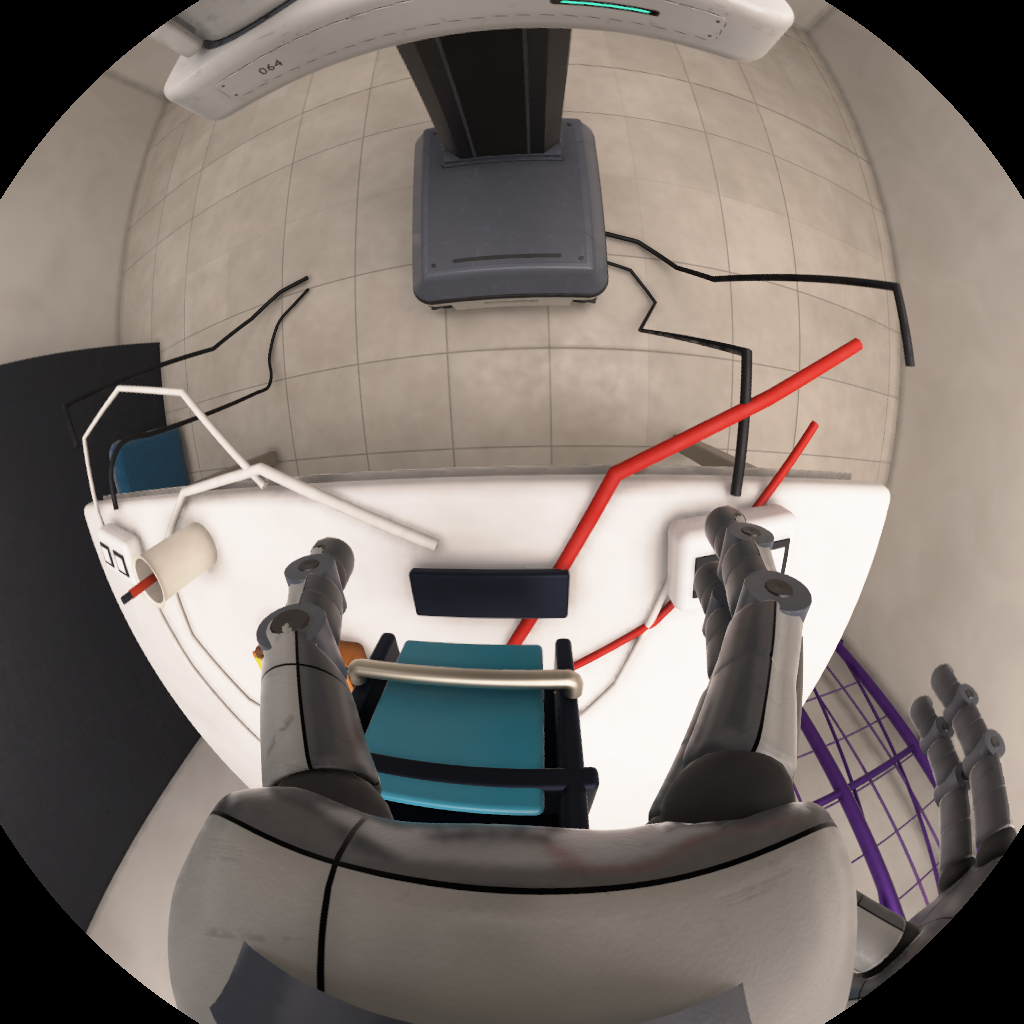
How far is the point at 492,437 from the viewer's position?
108.0 cm

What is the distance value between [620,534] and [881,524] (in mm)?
410

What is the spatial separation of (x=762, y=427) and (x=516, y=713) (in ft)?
4.09

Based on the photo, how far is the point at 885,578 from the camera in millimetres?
1006

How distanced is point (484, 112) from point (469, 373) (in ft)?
2.39

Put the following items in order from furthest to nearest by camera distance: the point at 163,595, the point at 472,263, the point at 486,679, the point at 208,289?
the point at 208,289 → the point at 472,263 → the point at 163,595 → the point at 486,679

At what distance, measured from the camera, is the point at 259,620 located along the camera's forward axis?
16.52 inches

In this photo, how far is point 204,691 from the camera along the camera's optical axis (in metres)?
0.53

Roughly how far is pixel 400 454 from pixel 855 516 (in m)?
1.15

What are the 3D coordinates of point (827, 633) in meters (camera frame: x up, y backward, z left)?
(-0.186, -0.381, -0.482)

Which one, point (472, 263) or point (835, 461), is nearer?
point (472, 263)

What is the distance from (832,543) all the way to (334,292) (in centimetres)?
137.2

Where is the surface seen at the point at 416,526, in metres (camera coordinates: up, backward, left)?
(-0.014, -0.349, 0.094)

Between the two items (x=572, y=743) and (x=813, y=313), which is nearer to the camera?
(x=572, y=743)

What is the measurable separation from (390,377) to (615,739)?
1091 mm

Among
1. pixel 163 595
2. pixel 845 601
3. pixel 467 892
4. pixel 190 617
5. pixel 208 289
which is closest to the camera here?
pixel 467 892

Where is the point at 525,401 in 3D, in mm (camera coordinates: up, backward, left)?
(327, -1036, -40)

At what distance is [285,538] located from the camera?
1.198 ft

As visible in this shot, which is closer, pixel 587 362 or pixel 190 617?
pixel 190 617

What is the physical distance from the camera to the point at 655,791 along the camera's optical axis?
1.765ft

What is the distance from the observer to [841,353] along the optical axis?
0.794ft

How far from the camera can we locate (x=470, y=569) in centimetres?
35.1

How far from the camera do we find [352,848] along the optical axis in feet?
0.07
